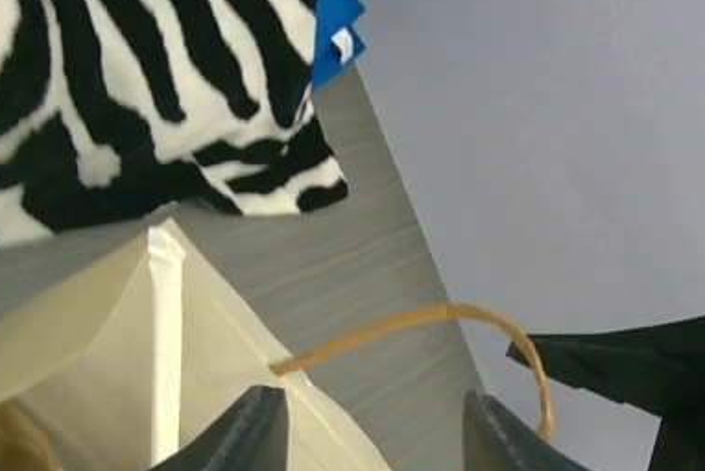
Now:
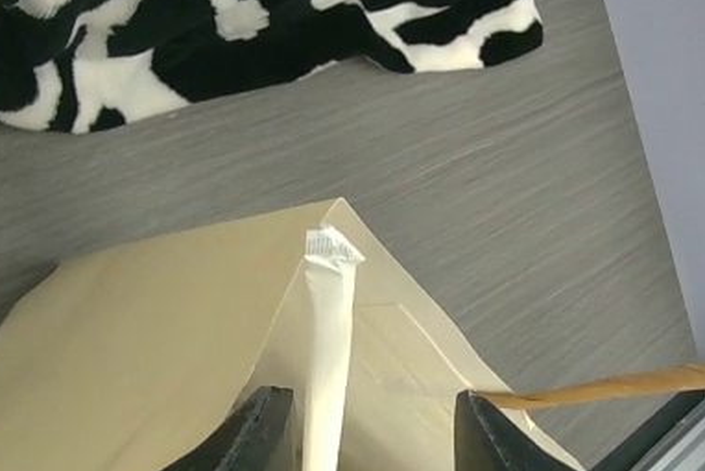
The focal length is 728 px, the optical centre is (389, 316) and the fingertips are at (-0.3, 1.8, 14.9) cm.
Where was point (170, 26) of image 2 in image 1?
[40, 166]
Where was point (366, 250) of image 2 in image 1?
[193, 258]
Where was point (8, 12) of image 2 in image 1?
out of view
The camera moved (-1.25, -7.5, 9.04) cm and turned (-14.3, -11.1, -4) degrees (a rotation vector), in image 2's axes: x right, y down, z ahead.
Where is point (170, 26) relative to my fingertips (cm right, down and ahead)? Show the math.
Match in image 1: (40, 166)
Lens distortion: small
With the camera's turn undone = (40, 166) rotated by (14.3, 11.1, 4) degrees = (196, -40)
Disparity in y = -40 - 26 = -66 px
Pixels from centre = -40 - 316 = -356 px
Depth = (focal length * move down - pixels from centre * move ahead) / disparity = (728 * (-7.5) - (-356) * 9.04) / (-66) = (-5460 - (-3218.24)) / (-66) = -2241.76 / (-66) = 34.0 cm
Right of the camera = (x - centre x) * depth / focal length = (170 - 389) * 34.0 / 728 = -10.2 cm
Down from the camera = (y - centre y) * depth / focal length = (26 - 316) * 34.0 / 728 = -13.5 cm
From the fingertips = (right, down, depth) - fingertips = (-10.2, -13.5, 34.0) - (-0.3, 1.8, 14.9) = (-9.9, -15.3, 19.1) cm
Would closing now pinch that exact spot? no
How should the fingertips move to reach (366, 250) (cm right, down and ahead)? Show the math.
Match in image 1: (193, 258)
Lens distortion: small
With the camera's turn undone = (193, 258) rotated by (14.3, 11.1, 4) degrees = (344, 63)
Disparity in y = 63 - 250 = -187 px
Pixels from centre = 63 - 316 = -253 px
Depth = (focal length * move down - pixels from centre * move ahead) / disparity = (728 * (-7.5) - (-253) * 9.04) / (-187) = (-5460 - (-2287.12)) / (-187) = -3172.88 / (-187) = 17.0 cm
Right of the camera = (x - centre x) * depth / focal length = (366 - 389) * 17.0 / 728 = -0.5 cm
Down from the camera = (y - centre y) * depth / focal length = (250 - 316) * 17.0 / 728 = -1.5 cm
From the fingertips = (right, down, depth) - fingertips = (-0.5, -1.5, 17.0) - (-0.3, 1.8, 14.9) = (-0.2, -3.3, 2.1) cm
Would closing now pinch that exact spot? no
